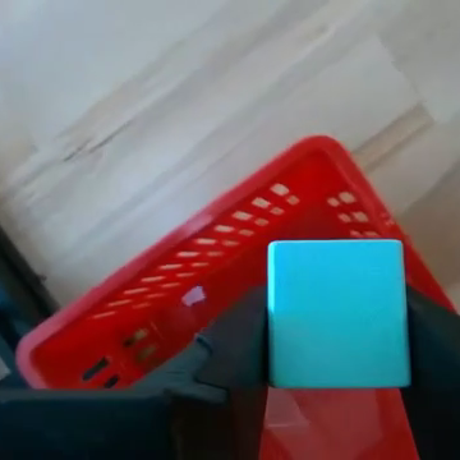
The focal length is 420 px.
The red bin — depth, in metres?
Answer:
0.167 m
The teal cube — depth, in metres?
Answer:
0.086 m
For a two-finger grasp, how wide is the teal cube, in metres?
Answer:
0.029 m
Now find how far the teal cube at (x=336, y=307) is from the red bin at (x=262, y=230). [metres]
Answer:
0.085 m
